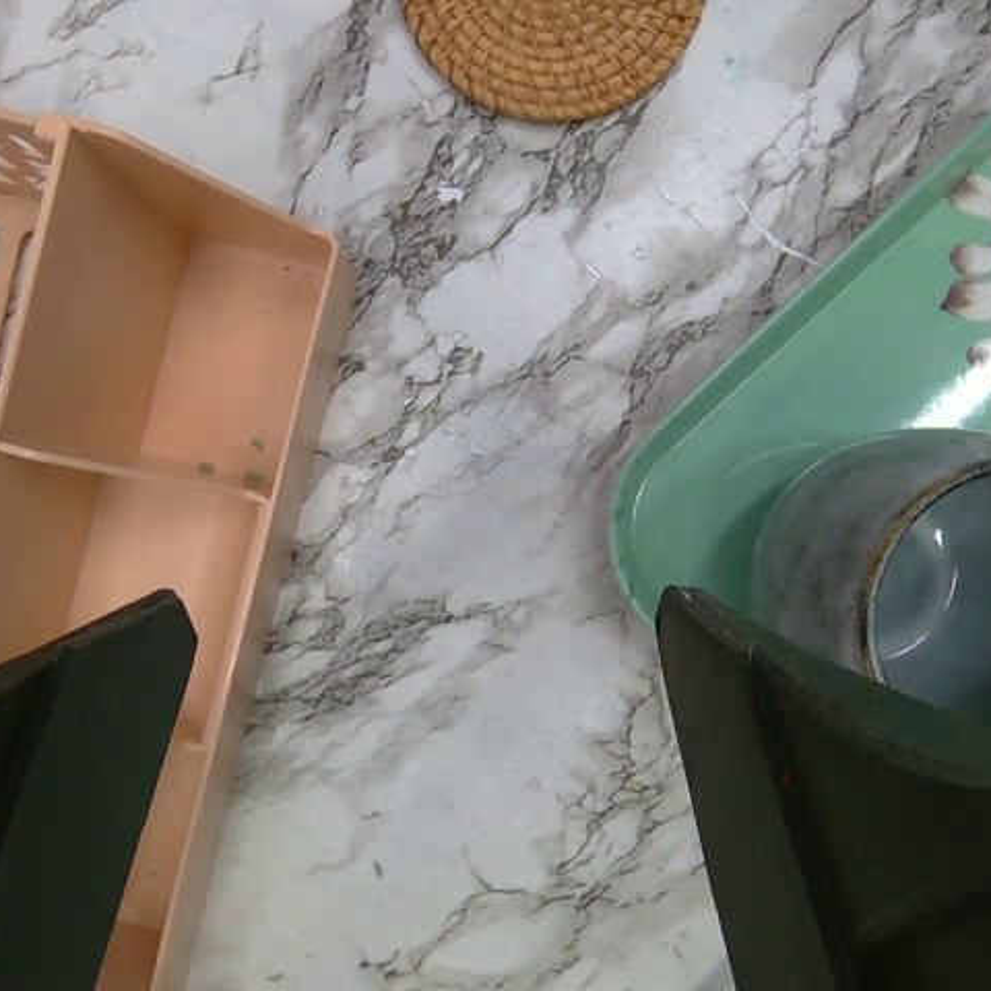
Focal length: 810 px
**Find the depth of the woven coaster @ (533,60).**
The woven coaster lies at roughly 27.7 cm from the camera.

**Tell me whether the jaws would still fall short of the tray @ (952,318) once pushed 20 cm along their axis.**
no

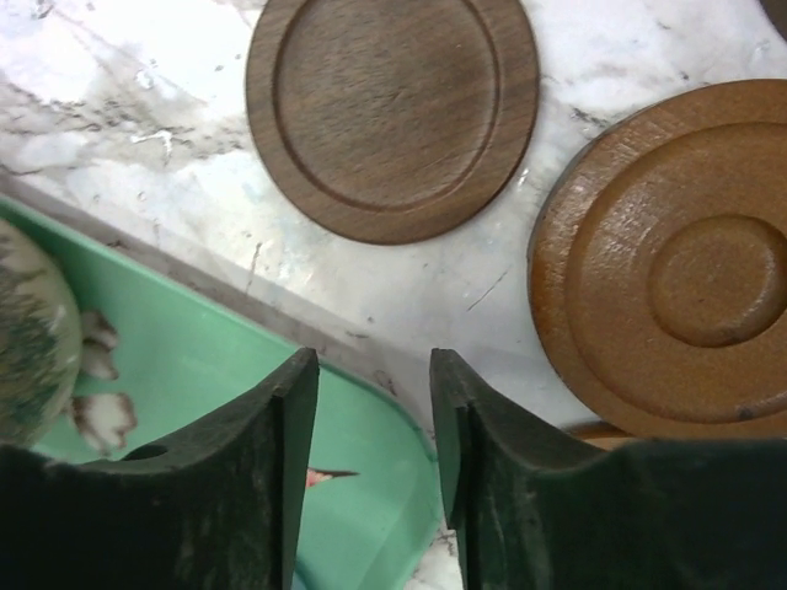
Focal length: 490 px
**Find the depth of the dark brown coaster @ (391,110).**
The dark brown coaster @ (391,110) lies at roughly 14.6 cm from the camera.

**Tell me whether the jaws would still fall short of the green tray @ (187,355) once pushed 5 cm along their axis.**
no

